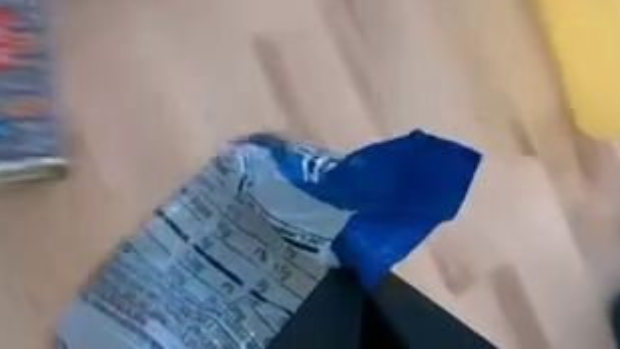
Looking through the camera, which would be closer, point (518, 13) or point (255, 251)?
point (255, 251)

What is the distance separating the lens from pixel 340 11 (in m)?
0.330

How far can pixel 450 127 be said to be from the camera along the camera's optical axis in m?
0.344

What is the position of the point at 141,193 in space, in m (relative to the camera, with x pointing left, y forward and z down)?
(0.072, 0.279, 0.008)

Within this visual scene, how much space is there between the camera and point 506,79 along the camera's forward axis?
14.33 inches

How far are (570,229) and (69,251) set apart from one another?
0.263 m

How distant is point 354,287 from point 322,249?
1.7 centimetres

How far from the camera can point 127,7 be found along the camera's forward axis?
29.0cm

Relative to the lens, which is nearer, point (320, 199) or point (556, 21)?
point (320, 199)

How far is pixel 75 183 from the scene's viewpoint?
0.884 feet

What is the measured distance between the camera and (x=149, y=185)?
11.05 inches

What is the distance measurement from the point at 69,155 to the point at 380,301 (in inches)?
8.30

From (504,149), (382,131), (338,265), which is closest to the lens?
(338,265)

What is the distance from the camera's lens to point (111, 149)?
0.910 feet

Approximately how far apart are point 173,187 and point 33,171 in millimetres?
69

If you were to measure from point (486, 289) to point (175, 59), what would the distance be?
193mm

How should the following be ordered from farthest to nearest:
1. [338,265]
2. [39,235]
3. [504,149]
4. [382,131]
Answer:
[504,149]
[382,131]
[39,235]
[338,265]

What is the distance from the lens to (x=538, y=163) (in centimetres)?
36.3

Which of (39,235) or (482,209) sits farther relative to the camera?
(482,209)

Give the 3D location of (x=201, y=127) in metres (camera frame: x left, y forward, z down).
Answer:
(0.048, 0.294, -0.021)

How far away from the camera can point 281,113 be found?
31.0 cm

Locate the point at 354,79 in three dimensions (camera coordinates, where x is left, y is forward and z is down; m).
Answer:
(-0.022, 0.327, -0.047)

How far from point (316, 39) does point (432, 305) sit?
0.811ft
